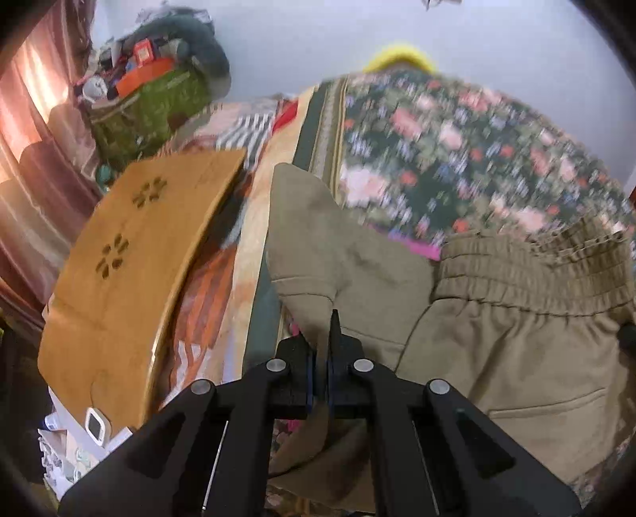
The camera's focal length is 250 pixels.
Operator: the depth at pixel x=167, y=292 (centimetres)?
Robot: About 23 centimetres
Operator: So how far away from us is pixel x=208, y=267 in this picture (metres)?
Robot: About 0.29 metres
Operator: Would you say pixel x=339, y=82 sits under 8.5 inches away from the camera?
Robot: No
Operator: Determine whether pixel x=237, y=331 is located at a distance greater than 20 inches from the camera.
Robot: No
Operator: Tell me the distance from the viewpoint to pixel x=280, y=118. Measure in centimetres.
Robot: About 36 centimetres
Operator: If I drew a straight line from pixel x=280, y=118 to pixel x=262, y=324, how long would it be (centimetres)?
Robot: About 34 centimetres
